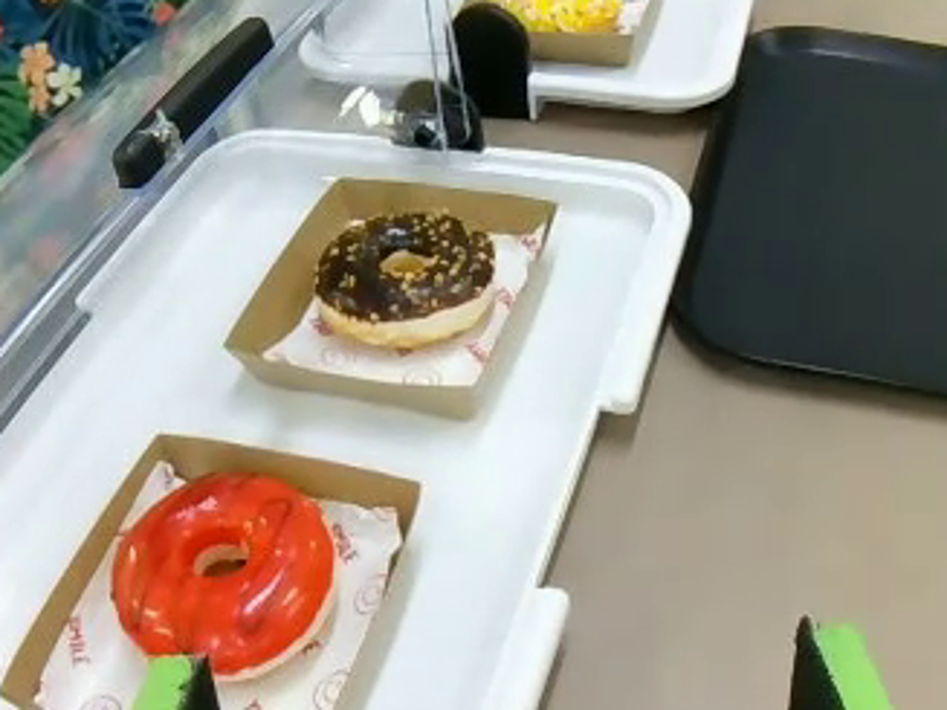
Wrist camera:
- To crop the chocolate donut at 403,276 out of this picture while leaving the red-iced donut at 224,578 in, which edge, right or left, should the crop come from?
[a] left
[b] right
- [b] right
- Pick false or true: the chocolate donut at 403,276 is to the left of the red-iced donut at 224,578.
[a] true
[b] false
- [b] false
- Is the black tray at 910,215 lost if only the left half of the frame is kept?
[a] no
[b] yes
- [b] yes
